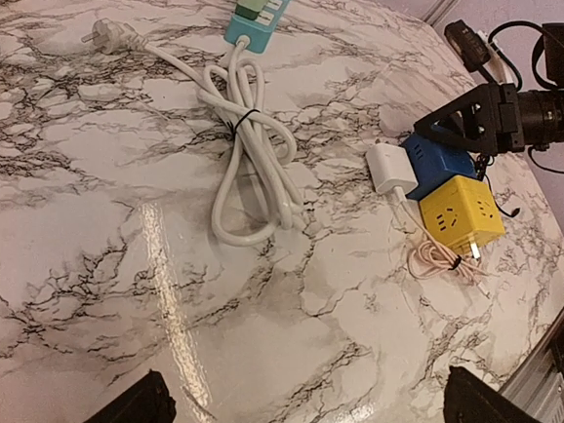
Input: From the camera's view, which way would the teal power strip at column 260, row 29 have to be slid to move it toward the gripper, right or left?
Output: right
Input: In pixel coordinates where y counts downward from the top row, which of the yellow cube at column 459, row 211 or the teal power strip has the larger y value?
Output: the yellow cube
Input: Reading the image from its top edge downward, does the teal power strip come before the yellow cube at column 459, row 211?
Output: yes
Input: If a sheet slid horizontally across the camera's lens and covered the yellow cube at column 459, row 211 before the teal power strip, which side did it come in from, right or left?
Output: right
